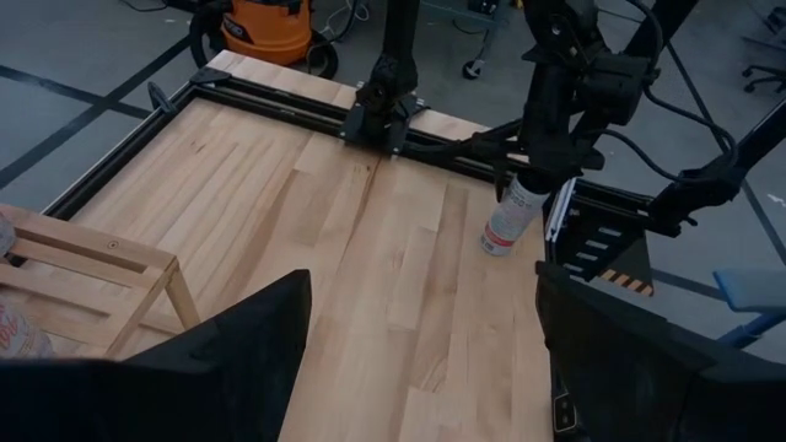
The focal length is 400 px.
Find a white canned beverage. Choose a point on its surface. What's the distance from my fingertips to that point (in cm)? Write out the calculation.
Where the fingertips would meet: pixel (432, 294), depth ≈ 11.0 cm
White canned beverage: pixel (517, 210), depth ≈ 60.7 cm
Forward = object depth - fingertip depth = 60.7 - 11.0 = 49.7 cm
Right of the fingertips ≈ 17.6 cm
Down from the fingertips ≈ -4.1 cm
Total distance = √(forward² + right² + down²) = √(49.7² + 17.6² + (-4.1)²) = 52.9 cm
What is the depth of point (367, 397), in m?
0.498
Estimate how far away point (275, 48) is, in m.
2.243
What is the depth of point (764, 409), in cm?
4.9
